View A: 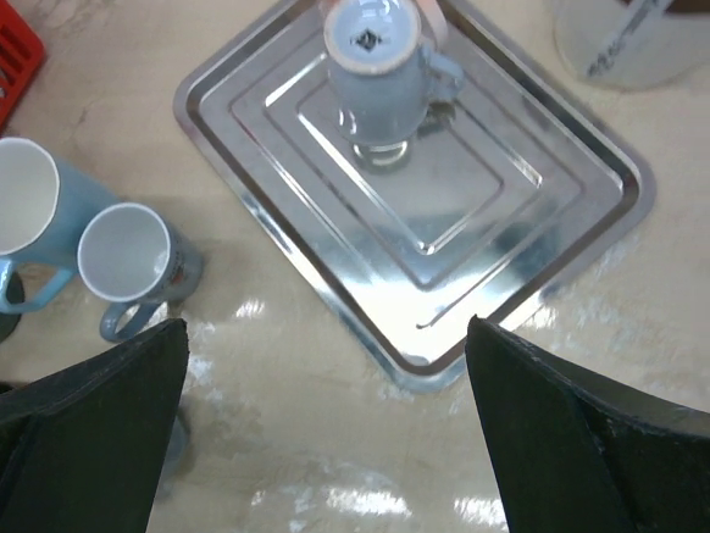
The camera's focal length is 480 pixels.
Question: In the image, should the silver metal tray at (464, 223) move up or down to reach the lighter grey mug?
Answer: up

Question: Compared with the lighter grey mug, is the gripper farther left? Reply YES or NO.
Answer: YES

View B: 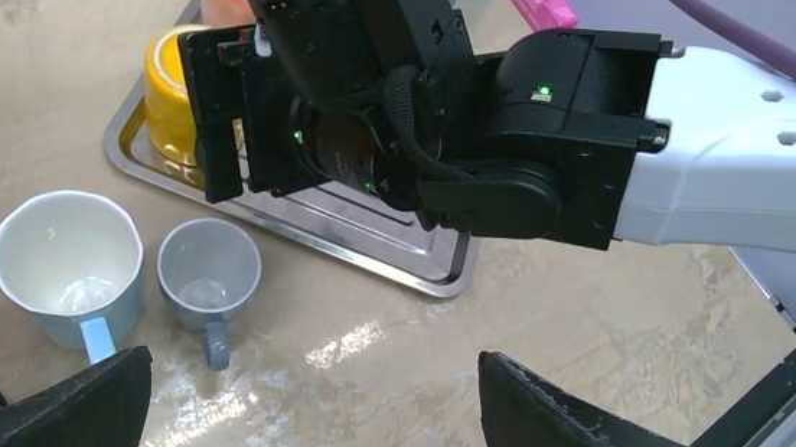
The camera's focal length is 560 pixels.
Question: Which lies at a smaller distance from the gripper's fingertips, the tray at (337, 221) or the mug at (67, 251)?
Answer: mug

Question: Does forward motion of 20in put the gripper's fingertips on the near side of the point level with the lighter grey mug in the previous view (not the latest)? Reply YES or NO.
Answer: NO

